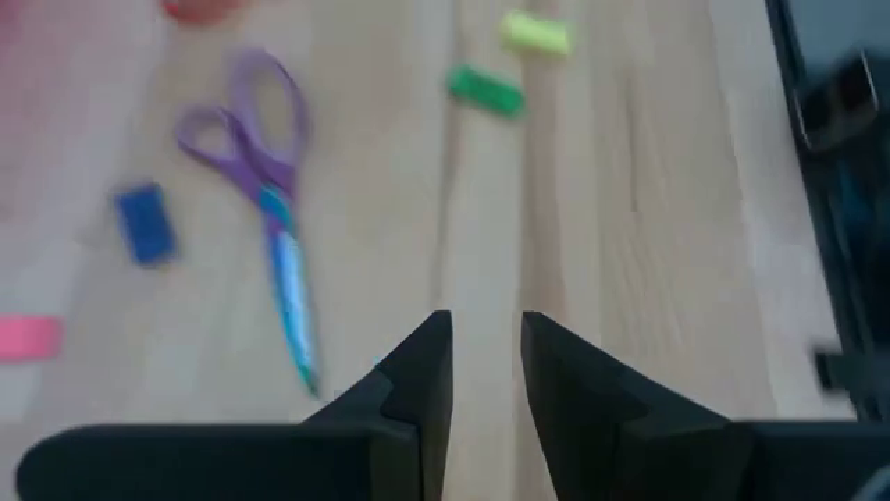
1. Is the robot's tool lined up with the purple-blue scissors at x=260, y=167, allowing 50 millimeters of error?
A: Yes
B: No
B
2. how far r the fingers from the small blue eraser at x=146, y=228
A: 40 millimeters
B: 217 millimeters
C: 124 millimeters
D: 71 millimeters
B
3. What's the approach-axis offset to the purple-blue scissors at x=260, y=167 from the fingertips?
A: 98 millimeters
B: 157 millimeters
B
